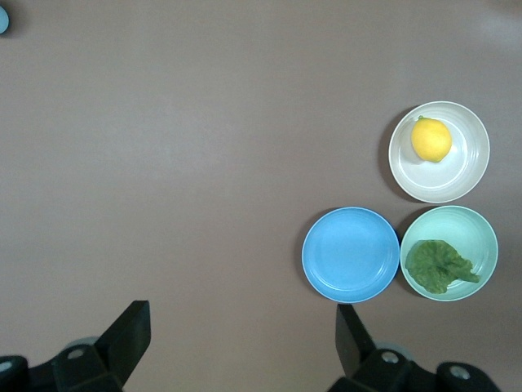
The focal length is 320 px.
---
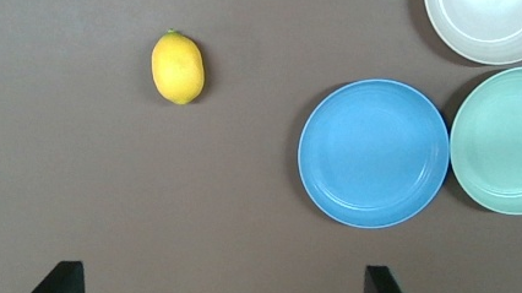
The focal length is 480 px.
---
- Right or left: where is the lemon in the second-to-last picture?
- Right.
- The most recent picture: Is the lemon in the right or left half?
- Left.
